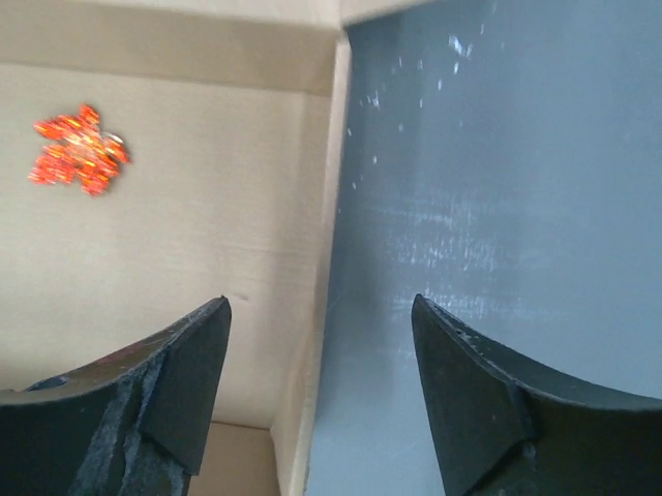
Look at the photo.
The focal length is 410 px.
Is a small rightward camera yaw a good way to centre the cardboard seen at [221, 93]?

no

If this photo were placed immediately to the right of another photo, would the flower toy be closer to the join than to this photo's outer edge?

yes

